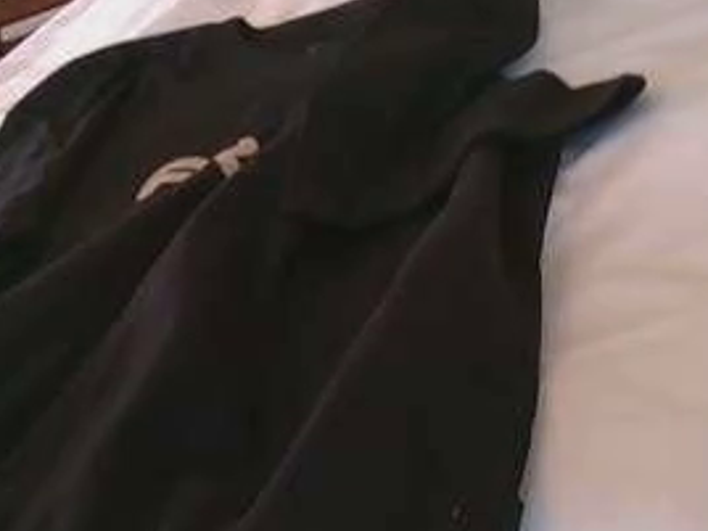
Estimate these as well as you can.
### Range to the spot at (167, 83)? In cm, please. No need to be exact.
73

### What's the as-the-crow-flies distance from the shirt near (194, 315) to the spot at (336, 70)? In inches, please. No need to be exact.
7

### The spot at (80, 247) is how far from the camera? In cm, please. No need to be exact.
52

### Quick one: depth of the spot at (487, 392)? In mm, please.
319

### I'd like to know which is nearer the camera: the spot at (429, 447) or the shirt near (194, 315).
spot at (429, 447)

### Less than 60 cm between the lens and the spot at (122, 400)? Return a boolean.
True

